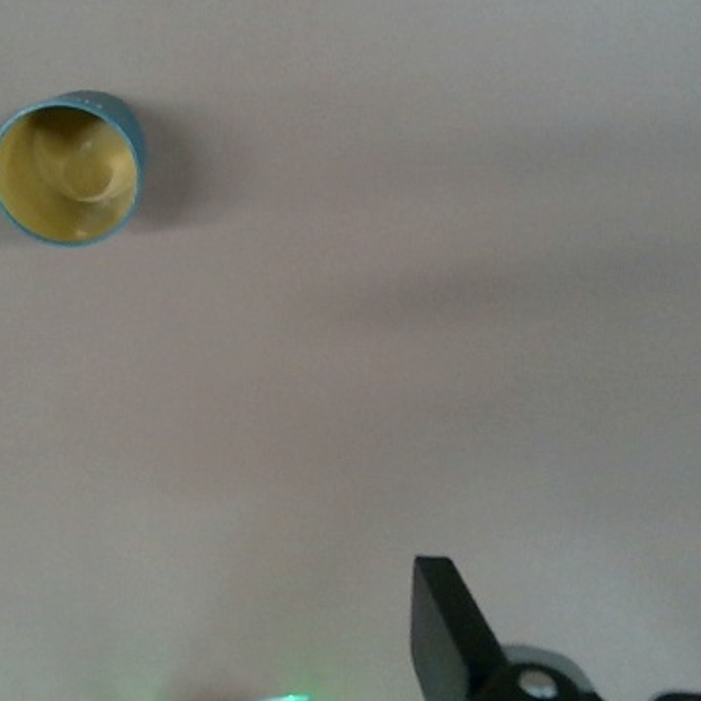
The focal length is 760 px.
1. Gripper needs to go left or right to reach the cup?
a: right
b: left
b
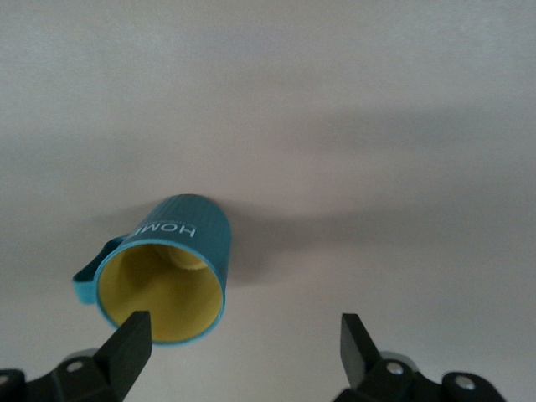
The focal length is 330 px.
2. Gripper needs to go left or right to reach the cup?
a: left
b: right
a
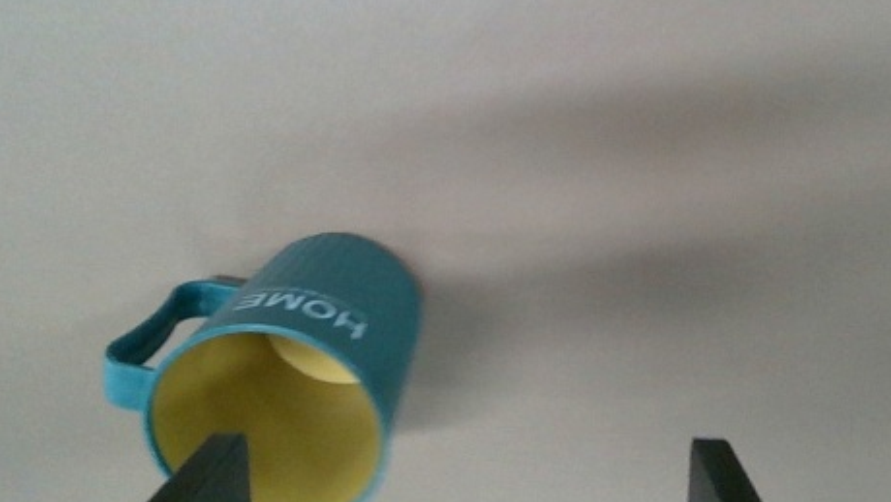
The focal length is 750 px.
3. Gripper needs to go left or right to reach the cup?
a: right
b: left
b
